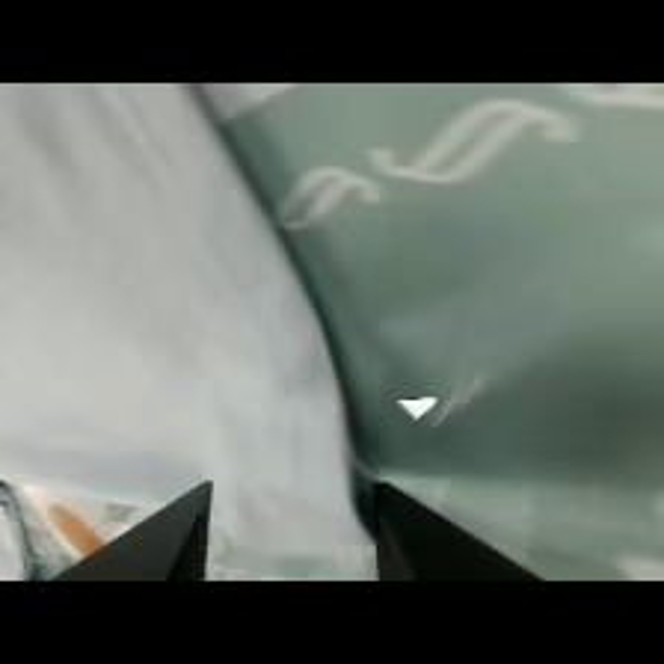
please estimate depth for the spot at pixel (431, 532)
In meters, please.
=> 0.156 m, roughly.
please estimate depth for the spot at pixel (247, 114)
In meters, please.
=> 0.126 m, roughly.
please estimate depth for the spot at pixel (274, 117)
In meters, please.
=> 0.123 m, roughly.
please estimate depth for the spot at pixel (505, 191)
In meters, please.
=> 0.108 m, roughly.
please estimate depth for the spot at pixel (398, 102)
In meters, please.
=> 0.108 m, roughly.
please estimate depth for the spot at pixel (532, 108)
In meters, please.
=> 0.098 m, roughly.
